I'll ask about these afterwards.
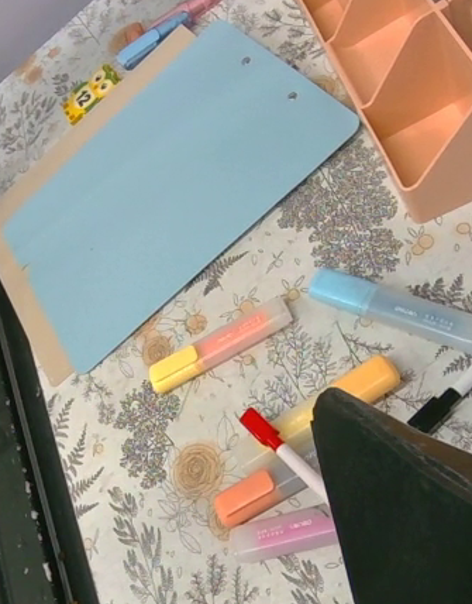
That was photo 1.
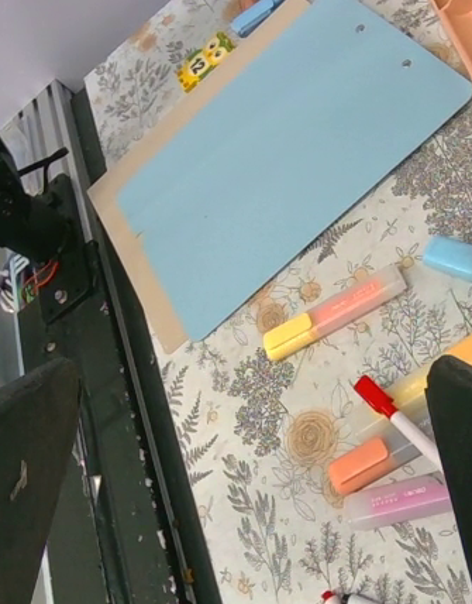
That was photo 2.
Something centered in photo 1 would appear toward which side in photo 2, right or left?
Right.
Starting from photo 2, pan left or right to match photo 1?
Right.
